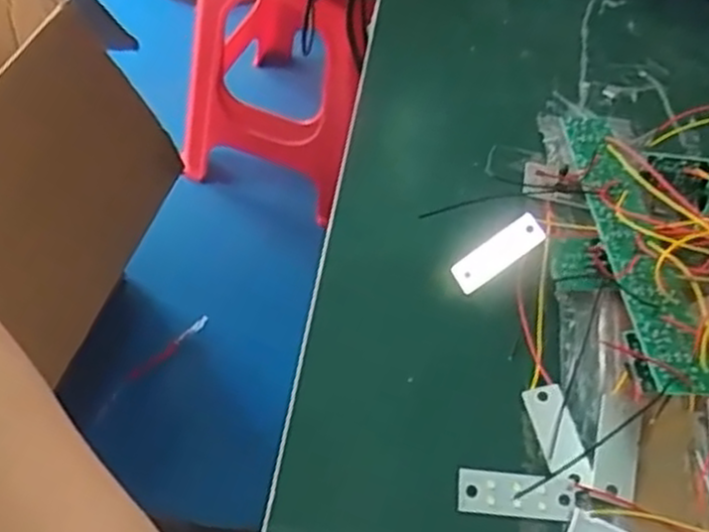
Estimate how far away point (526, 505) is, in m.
0.308
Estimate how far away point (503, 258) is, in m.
0.370
